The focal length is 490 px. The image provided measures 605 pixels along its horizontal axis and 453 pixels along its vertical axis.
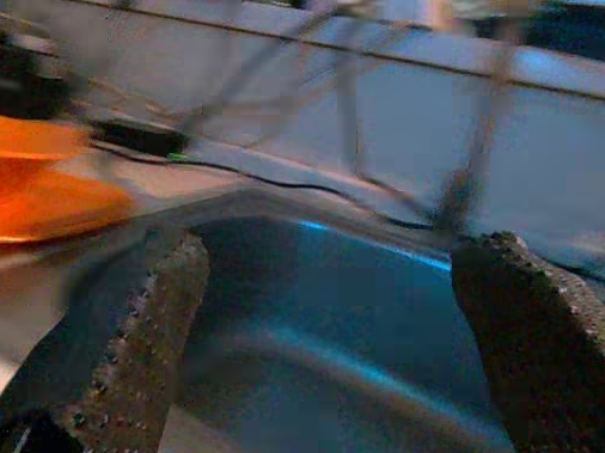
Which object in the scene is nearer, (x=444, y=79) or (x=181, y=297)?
(x=181, y=297)

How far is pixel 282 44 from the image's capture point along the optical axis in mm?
614

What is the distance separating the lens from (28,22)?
32.24 inches

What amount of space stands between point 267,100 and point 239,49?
0.079 metres

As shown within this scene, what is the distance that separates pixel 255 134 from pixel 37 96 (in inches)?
14.81

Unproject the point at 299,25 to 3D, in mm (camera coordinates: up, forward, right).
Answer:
(254, 597, -4)

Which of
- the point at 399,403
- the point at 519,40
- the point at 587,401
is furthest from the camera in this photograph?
the point at 399,403

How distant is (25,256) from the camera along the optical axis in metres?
0.344

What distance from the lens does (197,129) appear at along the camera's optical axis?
706mm

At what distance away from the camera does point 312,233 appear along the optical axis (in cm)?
55.8

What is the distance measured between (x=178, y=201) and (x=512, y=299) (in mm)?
485

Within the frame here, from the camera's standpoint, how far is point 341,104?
0.607 metres

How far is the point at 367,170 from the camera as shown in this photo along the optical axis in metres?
0.616

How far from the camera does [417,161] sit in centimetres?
58.6

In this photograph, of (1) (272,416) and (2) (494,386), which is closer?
(2) (494,386)

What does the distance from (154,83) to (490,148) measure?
1.628ft

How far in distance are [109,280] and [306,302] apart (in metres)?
0.508

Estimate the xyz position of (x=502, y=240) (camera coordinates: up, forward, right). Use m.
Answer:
(-0.003, 0.091, 0.038)

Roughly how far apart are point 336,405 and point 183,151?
0.414 meters

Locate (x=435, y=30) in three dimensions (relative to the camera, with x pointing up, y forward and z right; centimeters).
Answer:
(22.0, 53.0, 14.9)

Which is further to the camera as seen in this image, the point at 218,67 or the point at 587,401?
the point at 218,67

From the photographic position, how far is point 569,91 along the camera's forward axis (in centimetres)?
49.8

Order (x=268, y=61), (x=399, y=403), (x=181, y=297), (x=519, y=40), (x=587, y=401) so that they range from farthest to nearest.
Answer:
1. (x=268, y=61)
2. (x=399, y=403)
3. (x=519, y=40)
4. (x=181, y=297)
5. (x=587, y=401)
